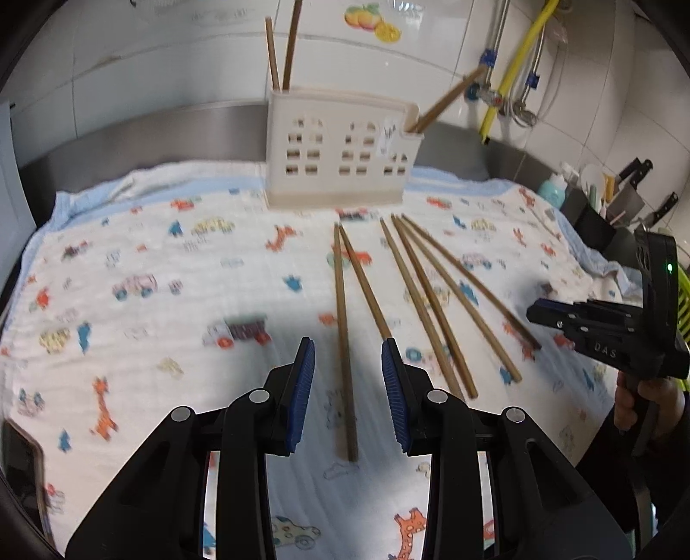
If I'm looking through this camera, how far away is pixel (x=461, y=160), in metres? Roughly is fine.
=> 0.50 metres
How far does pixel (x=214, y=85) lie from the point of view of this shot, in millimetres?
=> 269 millimetres
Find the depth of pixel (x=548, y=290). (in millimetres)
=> 299 millimetres
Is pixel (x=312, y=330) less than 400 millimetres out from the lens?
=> yes
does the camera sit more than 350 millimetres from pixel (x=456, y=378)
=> no
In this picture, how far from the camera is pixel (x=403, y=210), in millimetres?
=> 357 millimetres
